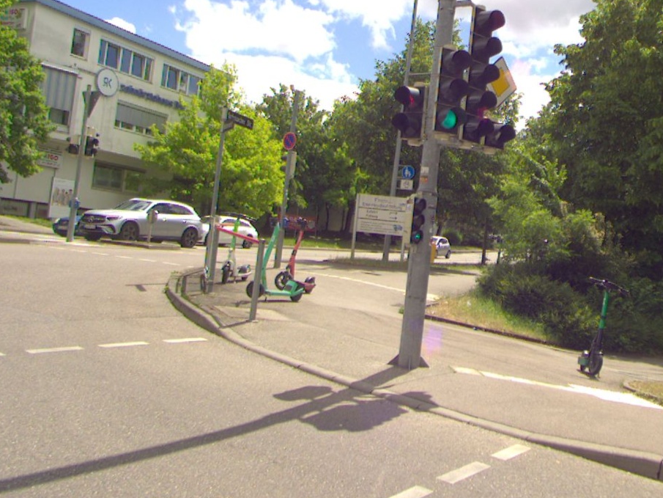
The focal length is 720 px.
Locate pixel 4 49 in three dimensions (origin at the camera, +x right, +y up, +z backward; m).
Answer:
(-14.04, 8.41, -33.98)

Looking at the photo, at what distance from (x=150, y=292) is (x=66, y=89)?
99.8 ft

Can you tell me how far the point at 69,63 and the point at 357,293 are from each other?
30253 millimetres

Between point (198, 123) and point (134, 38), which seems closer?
point (134, 38)

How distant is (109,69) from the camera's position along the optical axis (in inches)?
1664

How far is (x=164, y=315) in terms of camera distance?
9540 millimetres

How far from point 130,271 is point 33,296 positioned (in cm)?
439

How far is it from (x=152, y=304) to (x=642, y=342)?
12534 mm

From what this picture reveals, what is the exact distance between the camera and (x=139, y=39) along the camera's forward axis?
142 ft

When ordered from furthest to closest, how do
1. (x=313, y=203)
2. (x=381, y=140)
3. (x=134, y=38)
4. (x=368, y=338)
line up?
(x=313, y=203)
(x=134, y=38)
(x=381, y=140)
(x=368, y=338)

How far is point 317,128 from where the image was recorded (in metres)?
54.1

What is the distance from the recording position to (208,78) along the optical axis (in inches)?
1792

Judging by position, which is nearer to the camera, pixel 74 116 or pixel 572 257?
pixel 572 257

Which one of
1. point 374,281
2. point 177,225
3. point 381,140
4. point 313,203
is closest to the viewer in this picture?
point 374,281

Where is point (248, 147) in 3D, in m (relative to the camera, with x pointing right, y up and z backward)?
(-4.87, 5.94, -45.11)

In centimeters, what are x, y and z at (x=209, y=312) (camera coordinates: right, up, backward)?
(-148, -76, -946)

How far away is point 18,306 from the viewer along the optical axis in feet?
30.3

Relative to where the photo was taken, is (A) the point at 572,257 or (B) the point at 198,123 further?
(B) the point at 198,123

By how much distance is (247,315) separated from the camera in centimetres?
948

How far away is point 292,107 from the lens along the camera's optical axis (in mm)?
58563

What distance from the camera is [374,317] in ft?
37.4

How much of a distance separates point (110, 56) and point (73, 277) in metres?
37.2

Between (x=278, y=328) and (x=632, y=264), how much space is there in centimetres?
1212
